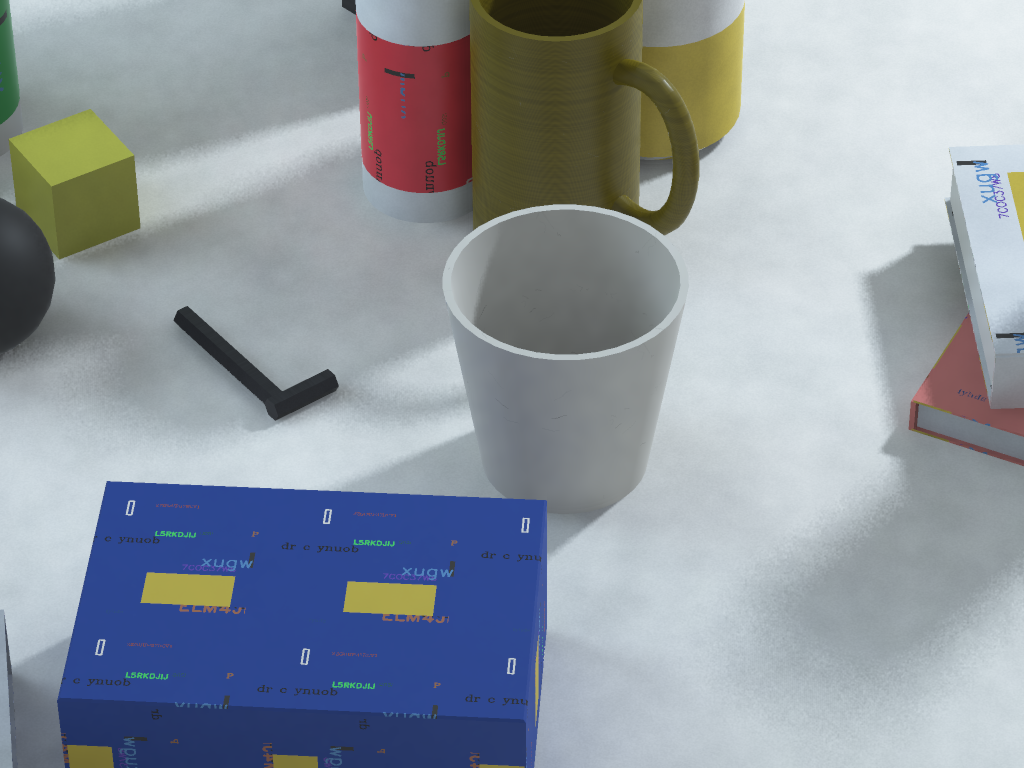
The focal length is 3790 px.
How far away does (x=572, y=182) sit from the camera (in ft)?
4.709

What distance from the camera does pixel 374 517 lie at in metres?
1.274

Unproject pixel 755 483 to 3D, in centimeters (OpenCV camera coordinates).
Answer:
(8.8, 3.6, 137.8)

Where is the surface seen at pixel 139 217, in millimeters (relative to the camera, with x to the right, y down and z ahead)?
(-146, -65, 1489)

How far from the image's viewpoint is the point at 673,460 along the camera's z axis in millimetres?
1388

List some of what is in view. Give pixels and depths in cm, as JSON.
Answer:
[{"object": "cup", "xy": [559, 306], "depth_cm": 138.6}, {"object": "hex key", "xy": [251, 375], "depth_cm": 141.3}]

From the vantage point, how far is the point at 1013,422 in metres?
1.380

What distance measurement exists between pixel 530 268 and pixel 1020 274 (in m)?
0.184

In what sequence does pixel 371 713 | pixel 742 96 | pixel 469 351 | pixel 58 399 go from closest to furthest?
pixel 371 713
pixel 469 351
pixel 58 399
pixel 742 96

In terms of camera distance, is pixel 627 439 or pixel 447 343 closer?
pixel 627 439

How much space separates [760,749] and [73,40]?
49.0cm

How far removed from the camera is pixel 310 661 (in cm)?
122.2

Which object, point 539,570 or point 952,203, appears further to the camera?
point 952,203

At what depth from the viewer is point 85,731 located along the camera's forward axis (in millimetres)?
1219

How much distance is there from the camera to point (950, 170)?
1.518m

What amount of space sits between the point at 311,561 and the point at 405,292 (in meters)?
0.226

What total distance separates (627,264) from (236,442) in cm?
15.9

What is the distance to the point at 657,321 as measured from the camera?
136.3cm
